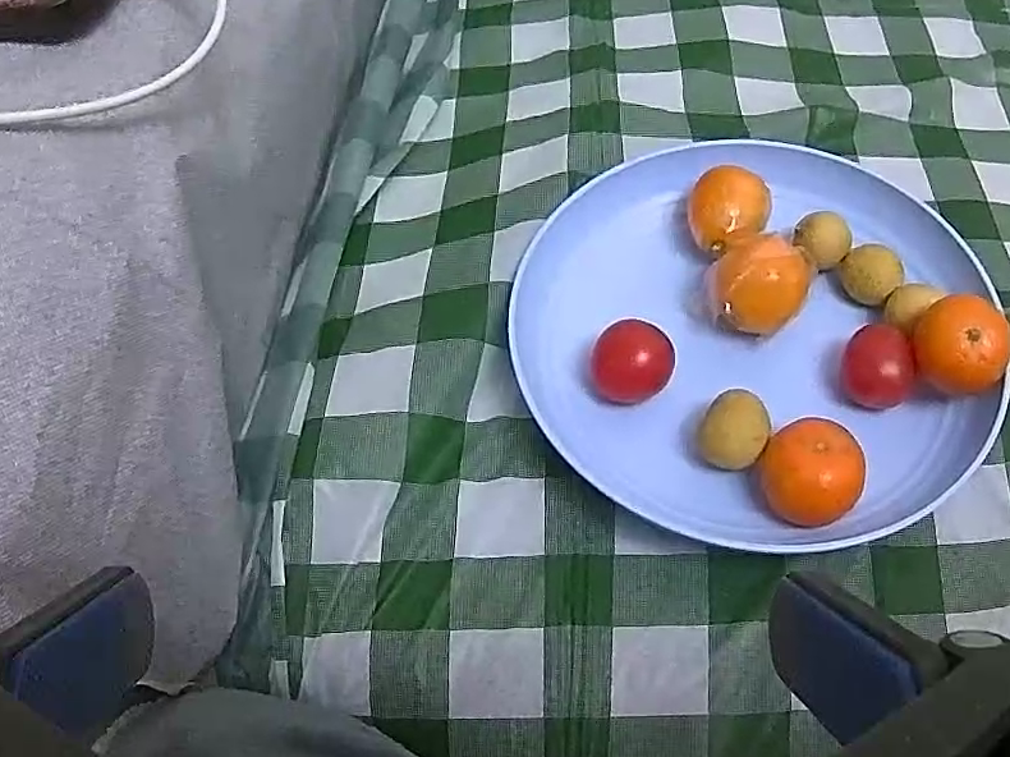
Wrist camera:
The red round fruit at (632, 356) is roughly 31 mm across.
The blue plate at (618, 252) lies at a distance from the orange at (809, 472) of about 131 mm.
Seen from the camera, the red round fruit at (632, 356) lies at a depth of 342 mm.
